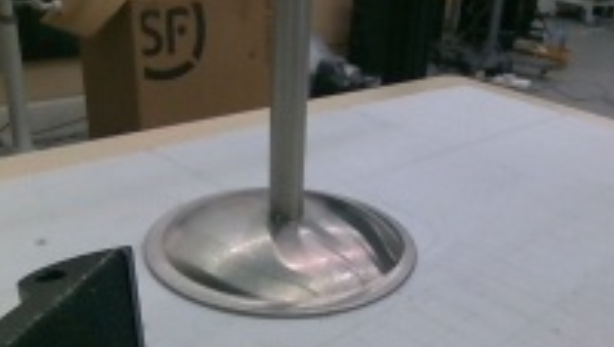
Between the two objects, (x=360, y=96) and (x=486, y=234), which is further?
(x=360, y=96)

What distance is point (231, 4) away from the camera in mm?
2055

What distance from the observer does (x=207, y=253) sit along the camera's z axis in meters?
0.35

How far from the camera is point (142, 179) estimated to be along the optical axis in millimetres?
456

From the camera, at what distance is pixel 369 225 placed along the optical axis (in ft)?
1.28

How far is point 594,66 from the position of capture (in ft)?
13.28

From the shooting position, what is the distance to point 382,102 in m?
0.68

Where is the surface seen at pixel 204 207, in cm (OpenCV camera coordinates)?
(-5.8, 2.0, 39.9)

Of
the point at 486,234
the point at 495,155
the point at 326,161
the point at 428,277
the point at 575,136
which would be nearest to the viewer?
the point at 428,277

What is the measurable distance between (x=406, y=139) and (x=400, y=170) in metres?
0.07

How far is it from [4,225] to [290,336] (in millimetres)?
185

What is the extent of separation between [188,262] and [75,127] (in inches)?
88.19

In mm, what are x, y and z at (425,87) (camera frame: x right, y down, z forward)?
(136, -97, 756)

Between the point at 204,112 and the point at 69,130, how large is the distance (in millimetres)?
580

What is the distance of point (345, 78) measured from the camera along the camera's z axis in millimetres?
2646

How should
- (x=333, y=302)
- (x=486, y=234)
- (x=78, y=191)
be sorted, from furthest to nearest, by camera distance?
(x=78, y=191) > (x=486, y=234) > (x=333, y=302)

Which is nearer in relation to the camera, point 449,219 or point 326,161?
point 449,219

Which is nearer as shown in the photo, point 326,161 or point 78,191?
point 78,191

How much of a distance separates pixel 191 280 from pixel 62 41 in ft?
8.46

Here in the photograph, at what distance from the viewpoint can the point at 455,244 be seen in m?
0.39

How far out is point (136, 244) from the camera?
1.227 ft

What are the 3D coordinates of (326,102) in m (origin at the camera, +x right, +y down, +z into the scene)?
(0.022, -0.067, 0.661)

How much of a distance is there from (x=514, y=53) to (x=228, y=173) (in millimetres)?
4013
